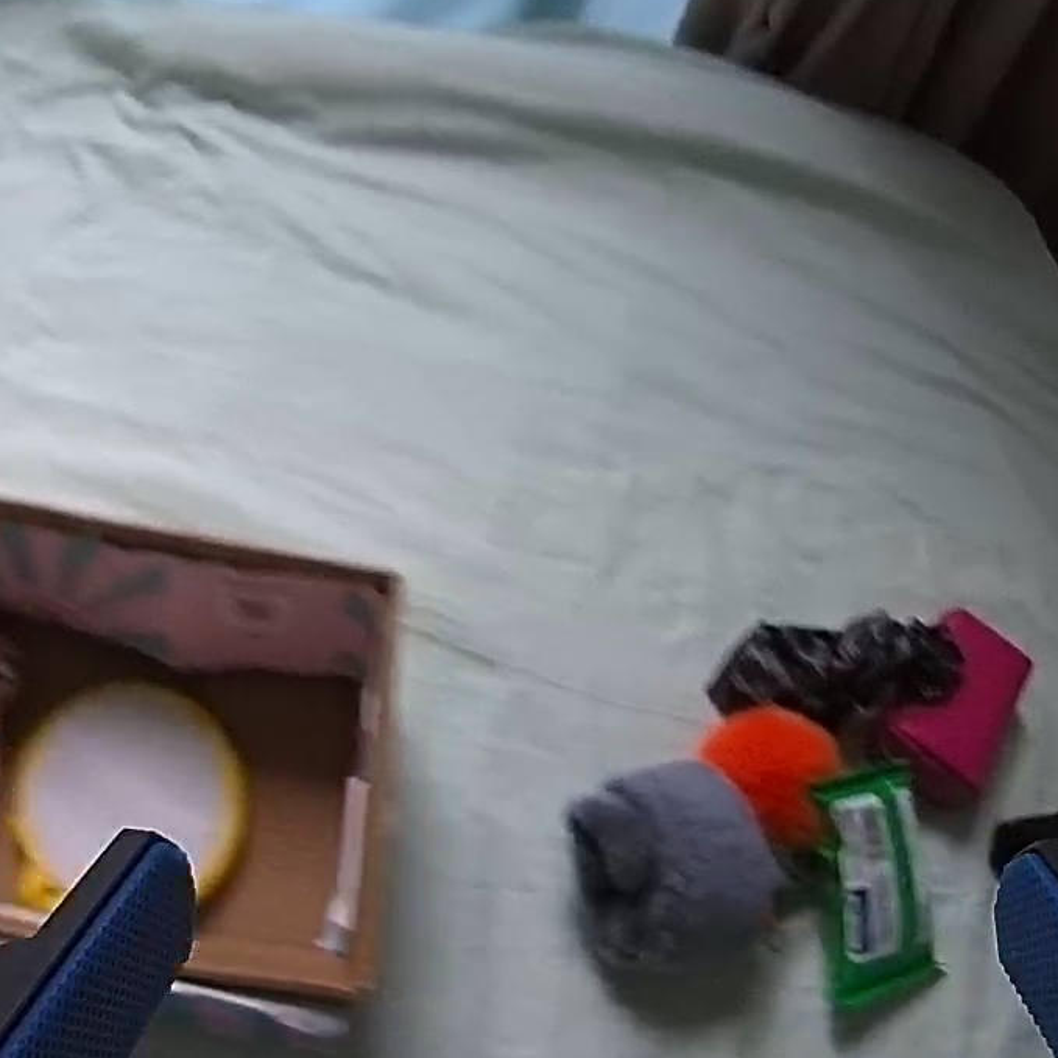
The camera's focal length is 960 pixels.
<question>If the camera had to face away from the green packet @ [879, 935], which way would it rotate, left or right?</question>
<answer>Left.</answer>
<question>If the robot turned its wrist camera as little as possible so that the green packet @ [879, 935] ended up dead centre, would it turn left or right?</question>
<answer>Right.</answer>
